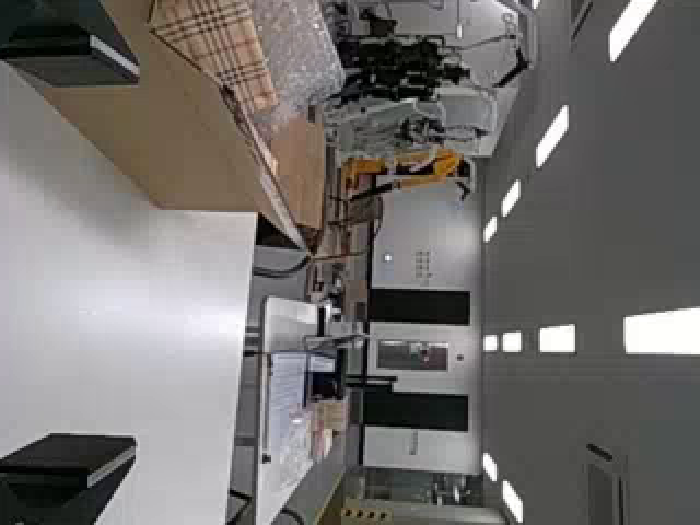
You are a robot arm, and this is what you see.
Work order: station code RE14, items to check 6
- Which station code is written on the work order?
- The station code on the work order is RE14.
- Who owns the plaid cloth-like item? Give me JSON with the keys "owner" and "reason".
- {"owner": null, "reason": "I can't tell who owns it, because nothing in the photo shows that."}
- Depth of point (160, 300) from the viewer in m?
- 0.51 m
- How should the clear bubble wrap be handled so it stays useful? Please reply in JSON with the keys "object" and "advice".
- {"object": "bubble wrap", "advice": "Grip it gently and avoid squeezing or puncturing the bubbles."}
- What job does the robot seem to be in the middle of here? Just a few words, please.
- Possibly packing or unpacking a box
